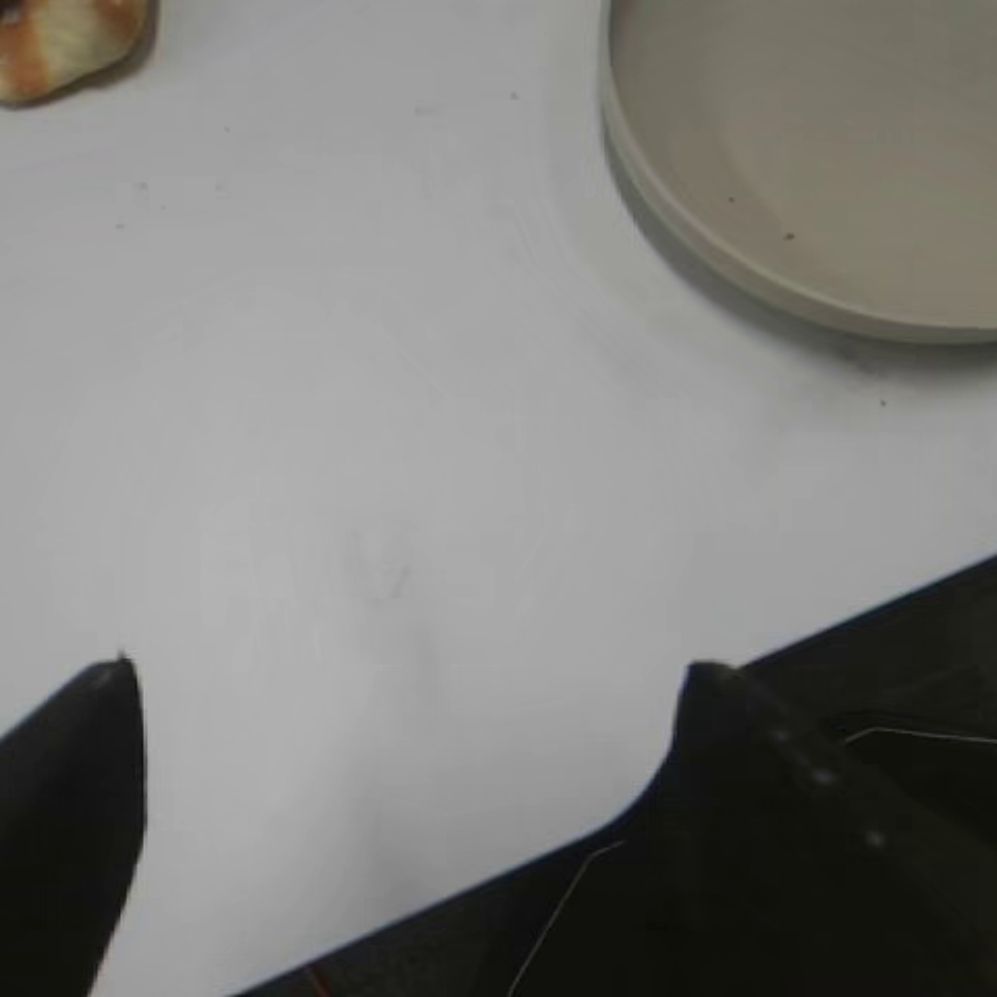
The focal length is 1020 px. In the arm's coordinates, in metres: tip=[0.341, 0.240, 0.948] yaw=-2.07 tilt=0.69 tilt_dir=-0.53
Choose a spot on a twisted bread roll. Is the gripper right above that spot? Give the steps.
Twisted bread roll: pixel (11, 38)
Going straight down, the gripper lands at: (373, 777)
Gap right in the picture ~ -0.134 m
Gap up in the picture ~ 0.258 m
Picture right, in the arm's axes = (cos(yaw), sin(yaw)) = (cos(-2.07), sin(-2.07)) = (-0.479, -0.878)
Picture up, in the arm's axes = (-sin(yaw), cos(yaw)) = (0.878, -0.479)
Move = gap right * picture right + gap up * picture up = -0.134 * (-0.479, -0.878) + 0.258 * (0.878, -0.479) = (0.291, -0.006) m
Goal = tip + move = (0.341, 0.240) + (0.291, -0.006) = (0.632, 0.234) m
Length of the move = sqrt(0.291**2 + (-0.006)**2) = 0.291 m
Lined up (within 0.02 m)? 0.291 >= 0.02, so no
